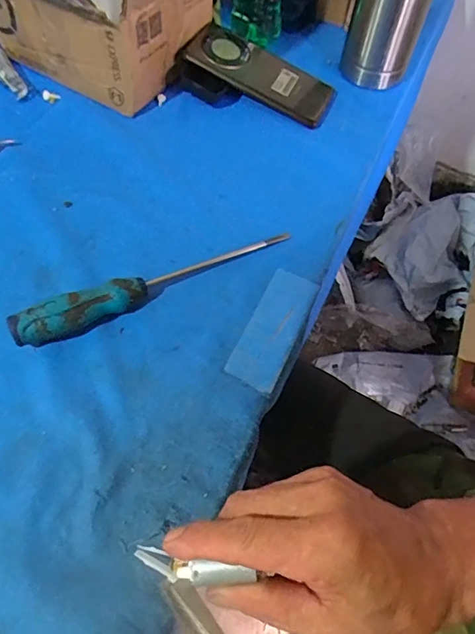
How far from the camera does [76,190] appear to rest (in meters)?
0.466

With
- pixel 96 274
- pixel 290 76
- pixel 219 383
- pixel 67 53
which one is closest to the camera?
pixel 219 383

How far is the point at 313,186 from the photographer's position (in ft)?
1.607

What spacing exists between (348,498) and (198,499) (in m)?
0.127

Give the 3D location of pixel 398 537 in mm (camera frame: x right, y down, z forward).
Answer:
(80, 110, 241)

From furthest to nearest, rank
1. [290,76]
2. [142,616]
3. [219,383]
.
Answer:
1. [290,76]
2. [219,383]
3. [142,616]

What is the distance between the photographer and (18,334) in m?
0.360

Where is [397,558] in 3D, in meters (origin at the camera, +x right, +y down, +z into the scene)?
(0.077, 0.116, 0.233)

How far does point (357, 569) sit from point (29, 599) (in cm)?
20.6

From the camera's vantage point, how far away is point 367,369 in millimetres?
1054

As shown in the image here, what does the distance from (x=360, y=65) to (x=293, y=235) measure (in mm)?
253

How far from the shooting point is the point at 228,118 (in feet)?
1.744

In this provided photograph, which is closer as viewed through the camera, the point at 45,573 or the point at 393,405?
the point at 45,573

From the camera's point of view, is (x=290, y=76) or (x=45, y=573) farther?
(x=290, y=76)

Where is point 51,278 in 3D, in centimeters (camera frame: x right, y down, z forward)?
(-15.8, -3.3, 41.0)

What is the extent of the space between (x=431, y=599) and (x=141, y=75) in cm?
51.1

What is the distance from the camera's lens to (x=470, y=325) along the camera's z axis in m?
0.901

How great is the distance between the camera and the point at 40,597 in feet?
0.972

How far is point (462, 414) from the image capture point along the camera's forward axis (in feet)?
3.331

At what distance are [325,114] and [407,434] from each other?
0.358m

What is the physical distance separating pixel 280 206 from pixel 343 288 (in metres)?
0.570

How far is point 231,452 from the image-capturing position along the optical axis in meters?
0.349

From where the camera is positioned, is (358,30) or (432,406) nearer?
(358,30)
